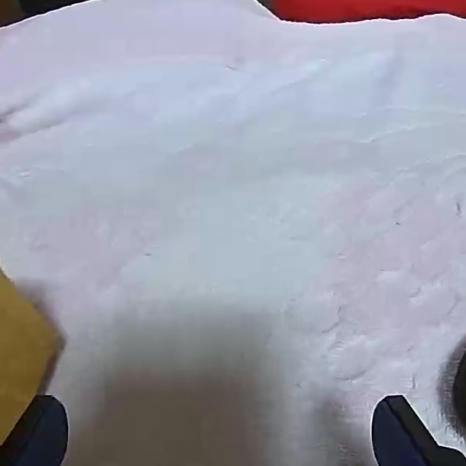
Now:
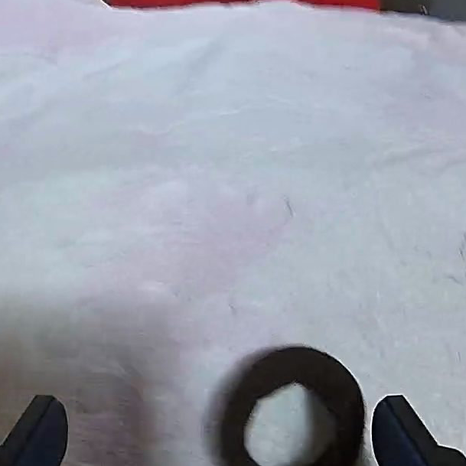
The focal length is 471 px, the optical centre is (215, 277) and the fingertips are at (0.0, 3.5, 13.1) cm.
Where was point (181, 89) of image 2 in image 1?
[375, 101]
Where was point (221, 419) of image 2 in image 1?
[452, 382]
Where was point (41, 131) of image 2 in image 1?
[251, 136]
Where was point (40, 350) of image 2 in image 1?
[286, 327]
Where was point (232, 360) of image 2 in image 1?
[458, 336]
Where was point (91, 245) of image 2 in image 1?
[322, 239]
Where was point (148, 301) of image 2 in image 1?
[382, 287]
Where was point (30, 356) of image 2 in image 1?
[279, 332]
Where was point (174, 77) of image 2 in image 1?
[366, 90]
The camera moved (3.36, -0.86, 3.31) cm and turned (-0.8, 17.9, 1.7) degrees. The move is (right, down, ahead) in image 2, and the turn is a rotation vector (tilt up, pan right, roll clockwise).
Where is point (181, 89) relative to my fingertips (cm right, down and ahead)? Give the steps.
Same point in image 1: (375, 101)
Lens distortion: too large to triangulate
Depth ~ 29.5 cm
Right of the camera ~ -2.3 cm
Down from the camera ~ -12.5 cm
From the fingertips = (right, down, depth) - fingertips = (-2.3, -12.5, 29.5) - (0.0, 3.5, 13.1) = (-2.3, -16.0, 16.4) cm
Between the fingers? no
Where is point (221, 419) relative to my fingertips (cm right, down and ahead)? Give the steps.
Same point in image 1: (452, 382)
Lens distortion: too large to triangulate
Depth ~ 13.7 cm
Right of the camera ~ 0.2 cm
Down from the camera ~ 4.3 cm
From the fingertips = (right, down, depth) - fingertips = (0.2, 4.3, 13.7) - (0.0, 3.5, 13.1) = (0.2, 0.8, 0.6) cm
Between the fingers? yes
